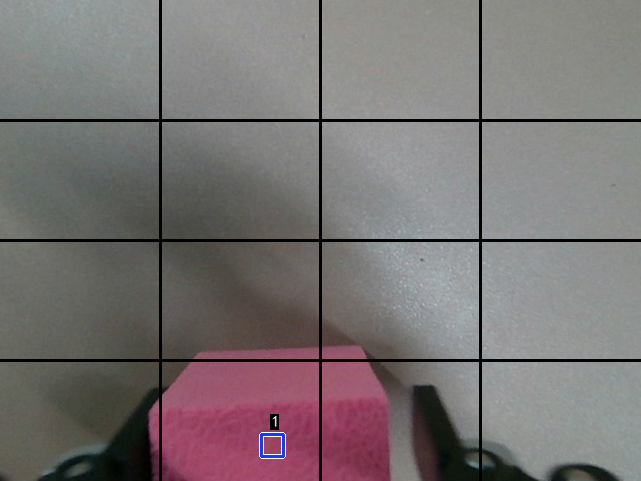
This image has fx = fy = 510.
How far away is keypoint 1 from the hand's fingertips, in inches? About 1.7 inches
